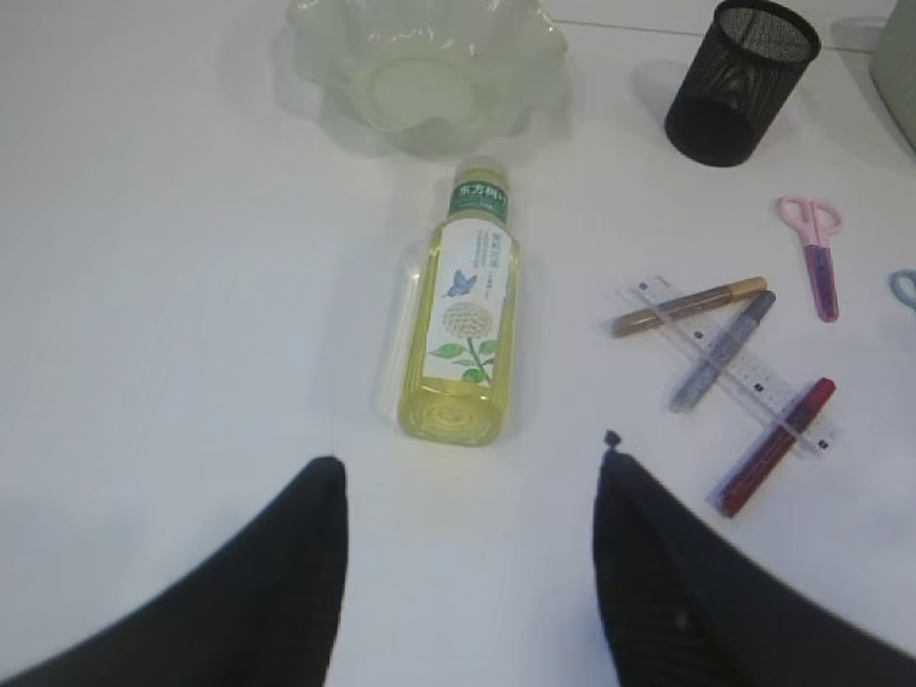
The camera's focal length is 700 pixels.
lateral offset of the ruler near column 759, row 390 from the gripper fingers in centimetres? right: 19.1
lateral offset of the bottle near column 460, row 364 from the gripper fingers in centimetres? left: 0.3
Along the gripper's pointing direction, how far is the fingertip plane from the ruler near column 759, row 390 in centimetres? 31.5
